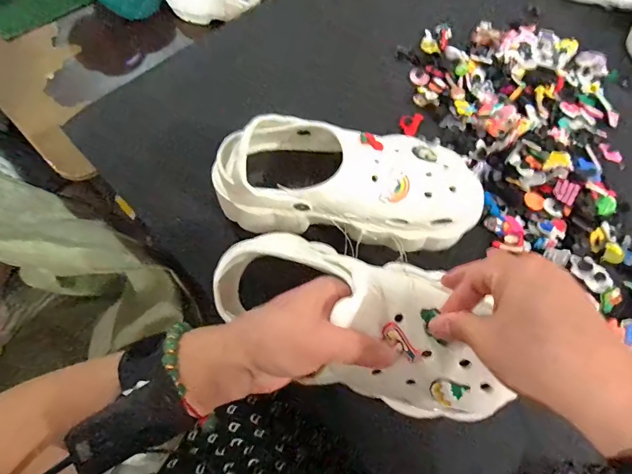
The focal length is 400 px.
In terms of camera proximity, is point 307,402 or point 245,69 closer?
point 307,402

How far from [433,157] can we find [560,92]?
0.875 feet

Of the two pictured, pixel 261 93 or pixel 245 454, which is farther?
pixel 261 93

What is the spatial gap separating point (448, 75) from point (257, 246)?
371 mm

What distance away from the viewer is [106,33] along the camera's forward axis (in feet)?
2.26

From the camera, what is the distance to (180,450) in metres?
0.50

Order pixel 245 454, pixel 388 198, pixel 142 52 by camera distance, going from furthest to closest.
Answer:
pixel 142 52 > pixel 245 454 > pixel 388 198

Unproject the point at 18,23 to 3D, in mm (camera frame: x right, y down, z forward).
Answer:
(-489, -351, 650)

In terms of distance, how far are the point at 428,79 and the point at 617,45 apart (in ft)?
0.99

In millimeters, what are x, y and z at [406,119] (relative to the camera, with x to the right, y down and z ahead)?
(117, -152, 511)

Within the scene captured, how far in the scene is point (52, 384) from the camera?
280 mm

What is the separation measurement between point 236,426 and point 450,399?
316mm

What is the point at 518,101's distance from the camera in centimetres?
51.8

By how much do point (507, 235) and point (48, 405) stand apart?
0.44 metres

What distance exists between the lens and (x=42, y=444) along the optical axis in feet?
0.87

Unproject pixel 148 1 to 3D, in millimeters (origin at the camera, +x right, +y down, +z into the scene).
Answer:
(-296, -415, 697)

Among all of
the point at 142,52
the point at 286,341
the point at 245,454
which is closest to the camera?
the point at 286,341

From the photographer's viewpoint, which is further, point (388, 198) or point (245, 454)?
point (245, 454)

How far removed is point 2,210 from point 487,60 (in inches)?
28.81

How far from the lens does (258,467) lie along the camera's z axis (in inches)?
18.22

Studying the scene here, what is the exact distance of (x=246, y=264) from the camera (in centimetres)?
36.4

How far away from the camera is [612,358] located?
0.582 feet

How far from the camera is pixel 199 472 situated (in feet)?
1.53
